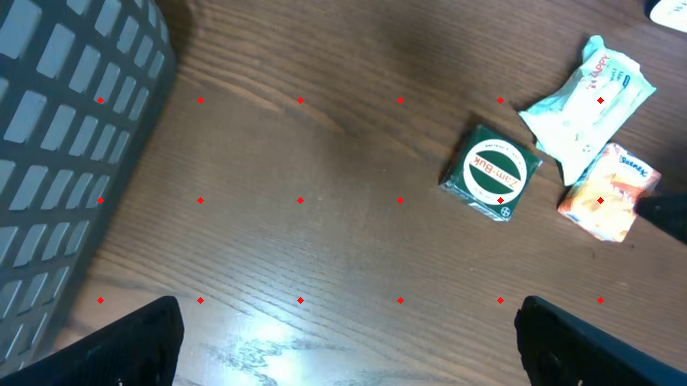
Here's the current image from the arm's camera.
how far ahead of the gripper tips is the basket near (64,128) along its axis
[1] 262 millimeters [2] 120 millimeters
2
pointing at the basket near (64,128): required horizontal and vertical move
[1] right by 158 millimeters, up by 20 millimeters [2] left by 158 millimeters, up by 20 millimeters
2
